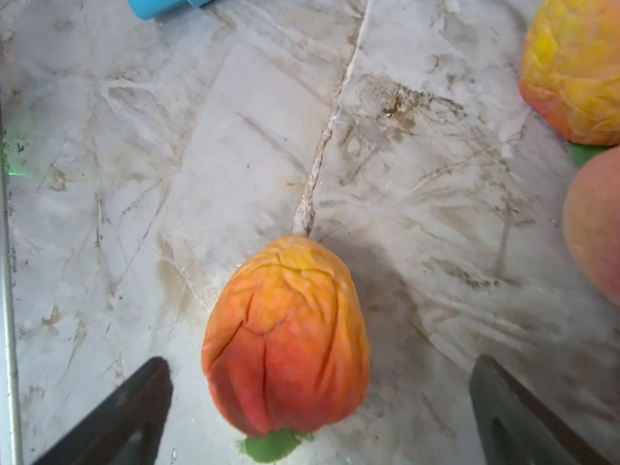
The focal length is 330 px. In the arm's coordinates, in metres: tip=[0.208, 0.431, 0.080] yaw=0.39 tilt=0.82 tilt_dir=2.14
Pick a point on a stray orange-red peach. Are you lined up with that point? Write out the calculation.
Stray orange-red peach: at (286, 302)
Going straight down, the gripper lands at: (326, 370)
Offset right in the image ≈ -0.014 m
Offset up in the image ≈ 0.019 m
Image right, in the arm's axes = (cos(yaw), sin(yaw)) = (cos(0.39), sin(0.39)) = (0.925, 0.380)
Image up, in the arm's axes = (-sin(yaw), cos(yaw)) = (-0.380, 0.925)
Move = offset right · image right + offset up · image up = -0.014 · (0.925, 0.380) + 0.019 · (-0.380, 0.925) = (-0.020, 0.012) m
New position = tip + move = (0.208, 0.431) + (-0.020, 0.012) = (0.188, 0.443) m
Distance to move = √((-0.020)² + 0.012²) = 0.023 m
Lined up (within 0.02 m)? 0.023 ≥ 0.02, so no
